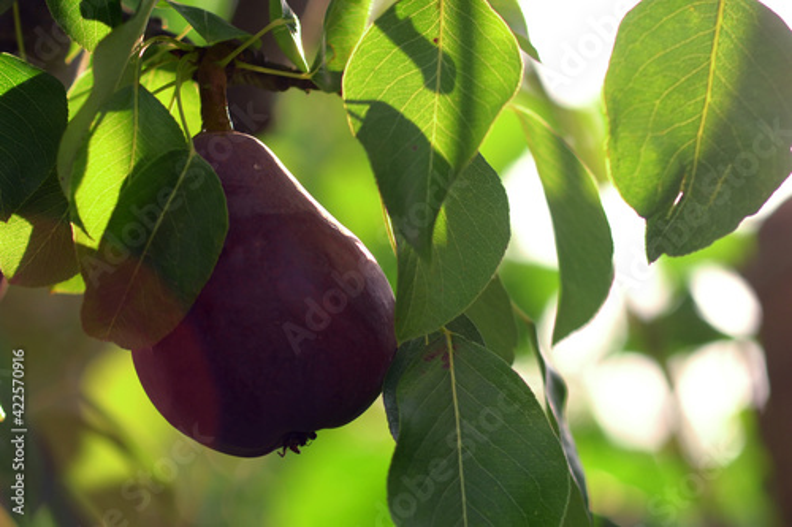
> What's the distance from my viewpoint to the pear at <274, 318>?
Measured from the camera, the pear at <274, 318> is 363 mm away.
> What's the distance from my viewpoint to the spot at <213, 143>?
Measured from the camera, the spot at <213, 143> is 389 mm away.
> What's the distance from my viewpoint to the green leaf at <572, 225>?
Measured from the camera, the green leaf at <572, 225> is 455 mm away.
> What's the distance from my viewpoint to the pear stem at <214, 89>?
Measured from the camera, the pear stem at <214, 89> is 402 mm away.
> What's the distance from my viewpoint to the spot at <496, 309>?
Measured from the camera, the spot at <496, 309> is 432 mm away.
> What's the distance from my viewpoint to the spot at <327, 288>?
Measured from the camera, the spot at <327, 288> is 367 mm away.
